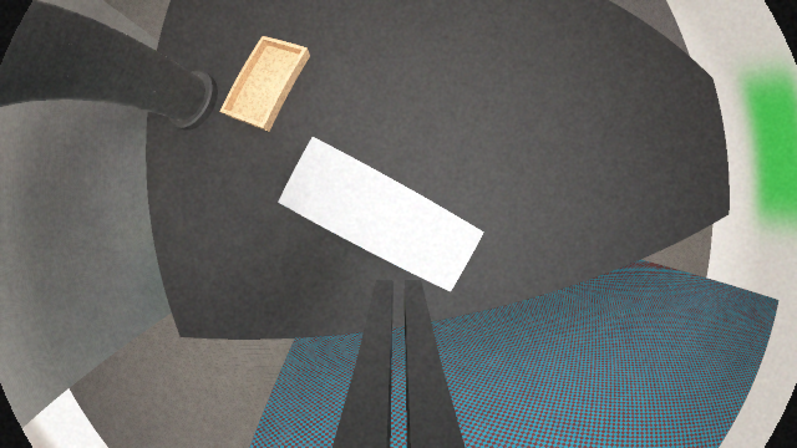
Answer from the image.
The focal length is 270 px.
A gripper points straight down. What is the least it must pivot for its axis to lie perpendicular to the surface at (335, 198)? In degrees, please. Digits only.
0
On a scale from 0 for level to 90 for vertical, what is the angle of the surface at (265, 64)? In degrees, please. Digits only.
1
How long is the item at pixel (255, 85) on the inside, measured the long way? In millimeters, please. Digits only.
111
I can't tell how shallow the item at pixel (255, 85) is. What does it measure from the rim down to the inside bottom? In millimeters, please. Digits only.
18
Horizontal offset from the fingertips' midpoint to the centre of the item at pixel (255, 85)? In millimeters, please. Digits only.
249
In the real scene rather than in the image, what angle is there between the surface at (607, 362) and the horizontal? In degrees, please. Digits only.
90
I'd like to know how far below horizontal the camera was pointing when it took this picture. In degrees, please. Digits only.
81
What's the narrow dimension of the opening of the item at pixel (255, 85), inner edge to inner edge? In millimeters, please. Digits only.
65
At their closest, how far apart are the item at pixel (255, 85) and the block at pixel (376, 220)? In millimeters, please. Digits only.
96
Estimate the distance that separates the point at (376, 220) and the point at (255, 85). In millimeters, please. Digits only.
272
